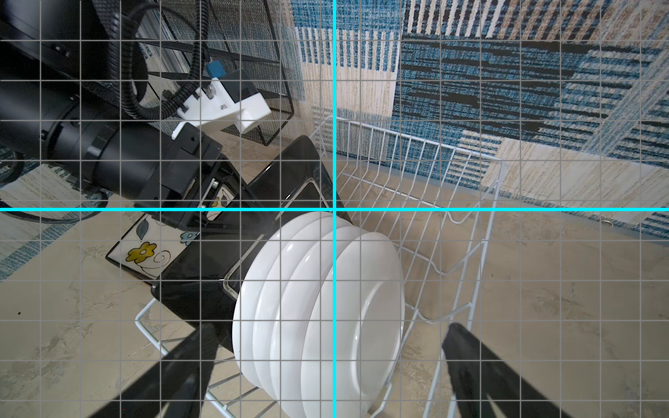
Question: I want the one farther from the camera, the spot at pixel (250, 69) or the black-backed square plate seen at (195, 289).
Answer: The spot at pixel (250, 69)

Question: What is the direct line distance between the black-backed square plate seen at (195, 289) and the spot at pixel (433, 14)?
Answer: 466 millimeters

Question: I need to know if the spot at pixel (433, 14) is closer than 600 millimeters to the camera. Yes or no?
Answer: Yes

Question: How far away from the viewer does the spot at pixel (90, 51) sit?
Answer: 139 millimeters

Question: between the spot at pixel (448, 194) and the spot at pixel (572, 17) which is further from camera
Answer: The spot at pixel (448, 194)

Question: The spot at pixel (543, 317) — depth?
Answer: 341 millimeters

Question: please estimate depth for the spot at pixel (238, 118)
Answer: 218 millimeters

